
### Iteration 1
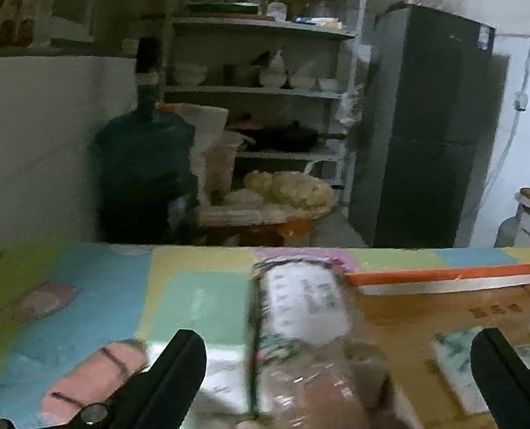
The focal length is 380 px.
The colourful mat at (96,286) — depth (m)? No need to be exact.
Approx. 0.4 m.

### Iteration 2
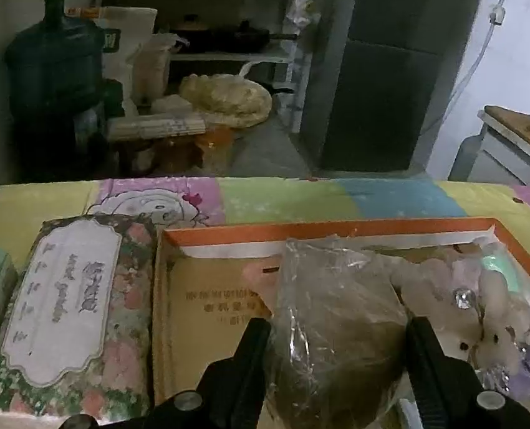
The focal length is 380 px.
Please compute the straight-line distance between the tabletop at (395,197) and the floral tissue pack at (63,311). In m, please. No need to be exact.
Approx. 0.3 m.
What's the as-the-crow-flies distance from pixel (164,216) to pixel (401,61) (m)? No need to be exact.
Approx. 1.8 m.
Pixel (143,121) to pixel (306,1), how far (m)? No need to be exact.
Approx. 1.2 m.
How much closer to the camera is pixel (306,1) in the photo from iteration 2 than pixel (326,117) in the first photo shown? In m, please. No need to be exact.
0.6 m.
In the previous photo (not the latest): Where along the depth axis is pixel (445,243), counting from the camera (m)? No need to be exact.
Approx. 2.2 m.
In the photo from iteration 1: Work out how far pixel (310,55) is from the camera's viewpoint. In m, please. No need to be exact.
Approx. 2.1 m.
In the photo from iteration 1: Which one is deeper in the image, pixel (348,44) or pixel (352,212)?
Pixel (352,212).
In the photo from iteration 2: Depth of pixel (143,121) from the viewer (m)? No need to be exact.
Approx. 0.9 m.
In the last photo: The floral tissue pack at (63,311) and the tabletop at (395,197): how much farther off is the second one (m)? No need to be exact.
Approx. 0.2 m.
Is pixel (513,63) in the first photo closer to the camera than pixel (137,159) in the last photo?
Nope.
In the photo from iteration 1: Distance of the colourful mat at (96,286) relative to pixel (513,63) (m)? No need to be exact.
Approx. 2.3 m.
